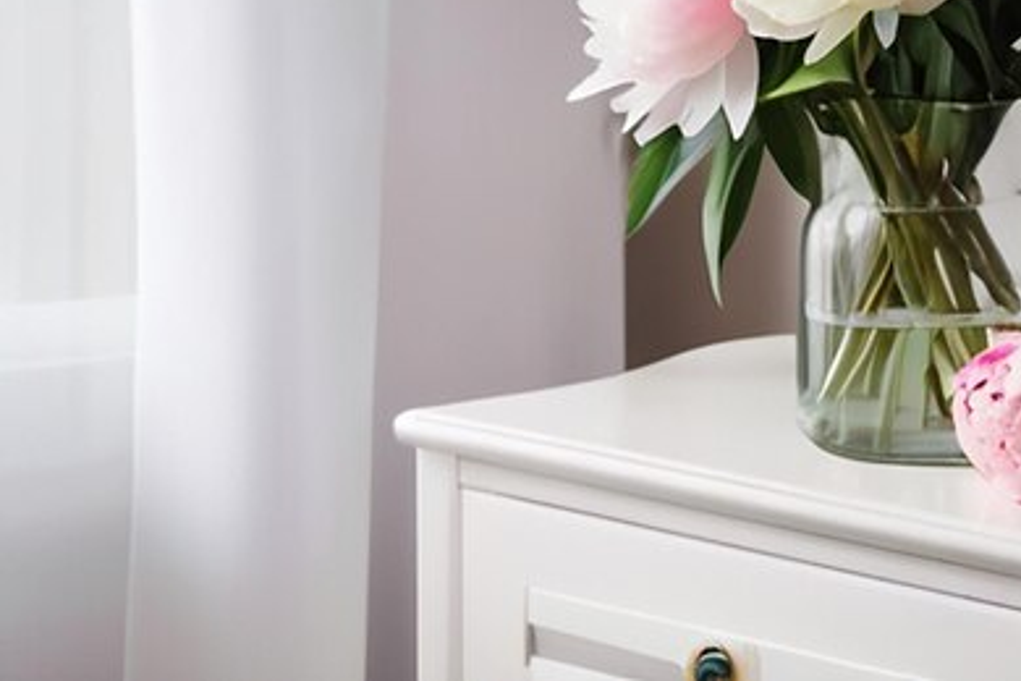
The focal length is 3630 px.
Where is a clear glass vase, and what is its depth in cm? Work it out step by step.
Pixel: (909, 273)
Opposite edges: (875, 459), (941, 103)
Span in the image = sqrt((941 - 875)^2 + (459 - 103)^2) = 362 px
Real span: about 17.9 cm
Depth = focal length * real span / span in the image = 3630 * 17.9 / 362 = 179.5 cm
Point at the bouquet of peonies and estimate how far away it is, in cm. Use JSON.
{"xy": [901, 9], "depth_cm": 171.9}
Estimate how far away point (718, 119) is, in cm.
181.9
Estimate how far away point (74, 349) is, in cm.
214.1
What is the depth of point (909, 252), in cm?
179.5
